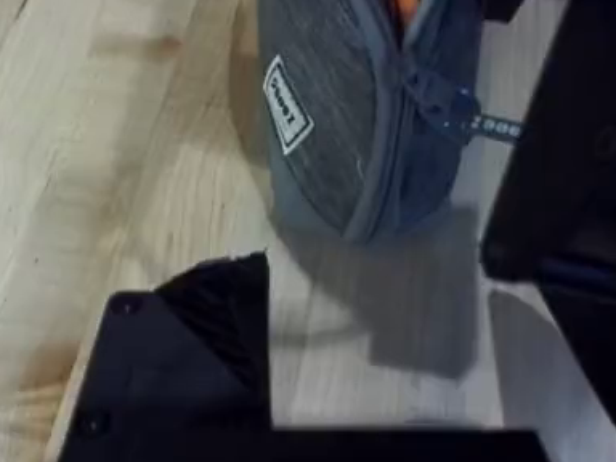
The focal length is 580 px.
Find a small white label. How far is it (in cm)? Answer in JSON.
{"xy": [292, 121], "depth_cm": 23.7}
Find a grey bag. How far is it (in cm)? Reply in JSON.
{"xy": [369, 111], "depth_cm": 19.9}
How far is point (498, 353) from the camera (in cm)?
24.3
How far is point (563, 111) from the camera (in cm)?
9.5
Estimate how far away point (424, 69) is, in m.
0.195
